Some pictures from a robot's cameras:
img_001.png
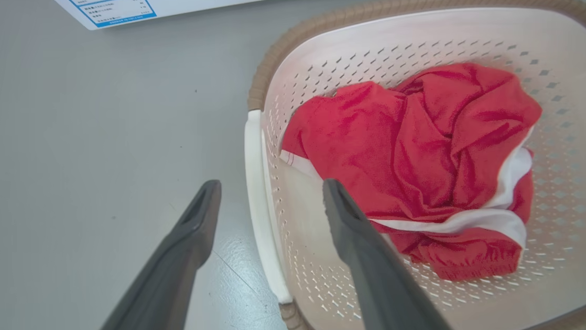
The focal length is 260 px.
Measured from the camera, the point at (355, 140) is 28.7 cm away.
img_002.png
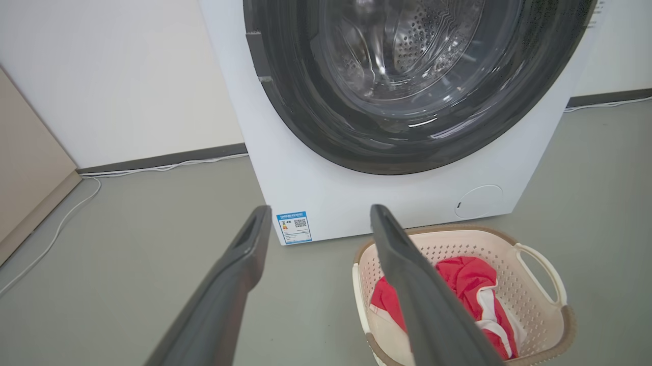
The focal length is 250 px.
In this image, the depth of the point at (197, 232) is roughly 73.5 cm.
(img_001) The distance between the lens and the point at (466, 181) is 23.8 cm.
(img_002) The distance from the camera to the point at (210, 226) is 75.4 cm.
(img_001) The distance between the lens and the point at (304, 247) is 28.5 cm.
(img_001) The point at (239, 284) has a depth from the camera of 28.9 cm.
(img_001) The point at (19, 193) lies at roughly 26.7 cm from the camera.
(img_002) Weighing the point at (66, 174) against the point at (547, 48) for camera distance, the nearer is the point at (547, 48).
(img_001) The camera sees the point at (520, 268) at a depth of 23.0 cm.
